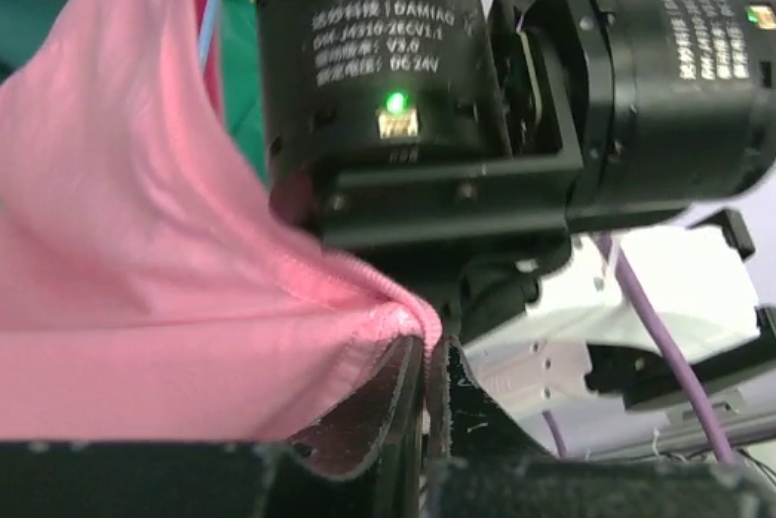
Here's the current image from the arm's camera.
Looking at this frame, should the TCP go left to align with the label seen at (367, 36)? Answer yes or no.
yes
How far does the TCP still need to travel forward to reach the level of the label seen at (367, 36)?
2.7 centimeters along the approach axis.
